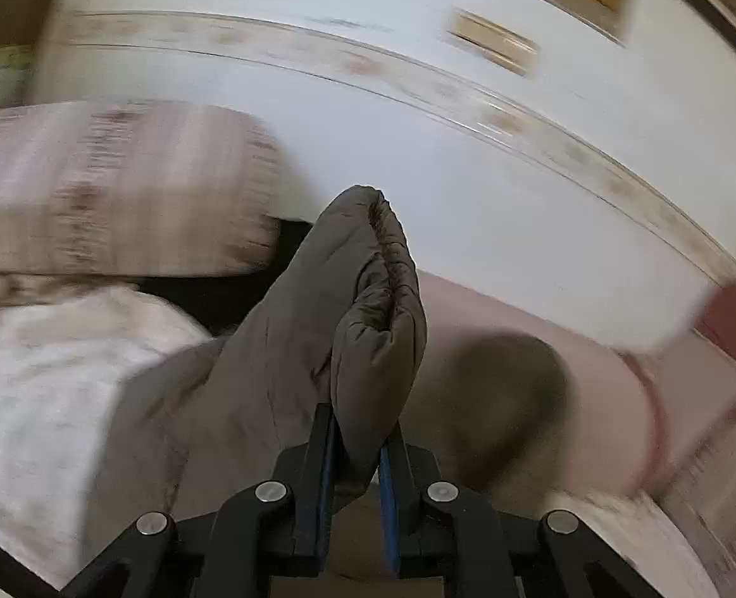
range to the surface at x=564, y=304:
31.9 inches
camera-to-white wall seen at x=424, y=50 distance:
26.1 inches
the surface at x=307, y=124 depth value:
28.2 inches
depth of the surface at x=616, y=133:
27.0 inches
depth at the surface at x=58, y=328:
16.2 inches
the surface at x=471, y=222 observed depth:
30.2 inches
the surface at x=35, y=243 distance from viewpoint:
15.8 inches
